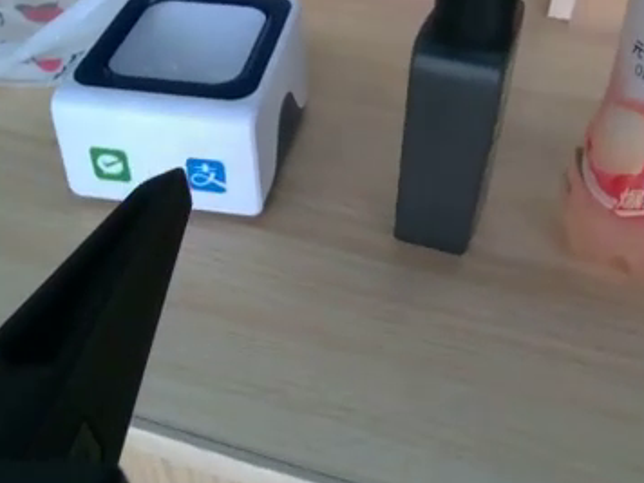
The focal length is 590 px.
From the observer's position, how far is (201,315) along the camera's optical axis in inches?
10.48

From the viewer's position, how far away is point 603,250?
0.257 meters

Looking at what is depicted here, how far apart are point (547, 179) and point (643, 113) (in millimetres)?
113

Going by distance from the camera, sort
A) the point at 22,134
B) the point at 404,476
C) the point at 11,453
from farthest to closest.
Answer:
the point at 22,134 → the point at 404,476 → the point at 11,453

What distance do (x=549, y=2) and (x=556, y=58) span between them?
3.89 inches

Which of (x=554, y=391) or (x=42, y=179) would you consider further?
(x=42, y=179)

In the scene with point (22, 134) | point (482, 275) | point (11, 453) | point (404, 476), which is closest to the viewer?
point (11, 453)

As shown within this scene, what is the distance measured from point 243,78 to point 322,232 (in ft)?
0.270

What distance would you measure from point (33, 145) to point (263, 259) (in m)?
0.162

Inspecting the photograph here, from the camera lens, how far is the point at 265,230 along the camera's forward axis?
29.7cm

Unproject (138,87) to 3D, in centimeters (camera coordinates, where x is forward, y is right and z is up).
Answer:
(27.0, -8.1, 6.9)

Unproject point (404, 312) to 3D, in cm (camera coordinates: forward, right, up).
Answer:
(26.2, 3.7, -3.1)

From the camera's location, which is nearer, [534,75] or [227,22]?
[227,22]

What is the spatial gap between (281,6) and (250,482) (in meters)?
0.229

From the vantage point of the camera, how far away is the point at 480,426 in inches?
8.94

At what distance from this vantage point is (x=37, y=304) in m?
0.086

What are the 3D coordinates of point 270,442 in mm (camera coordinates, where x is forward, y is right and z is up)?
(229, -19, -75)

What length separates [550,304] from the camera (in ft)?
0.855

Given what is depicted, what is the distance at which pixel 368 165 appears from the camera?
0.330 meters

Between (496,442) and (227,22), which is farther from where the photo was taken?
(227,22)

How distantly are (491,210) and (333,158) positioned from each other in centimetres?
9.3

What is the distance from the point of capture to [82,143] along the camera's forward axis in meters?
0.275

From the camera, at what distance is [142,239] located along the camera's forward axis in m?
0.103
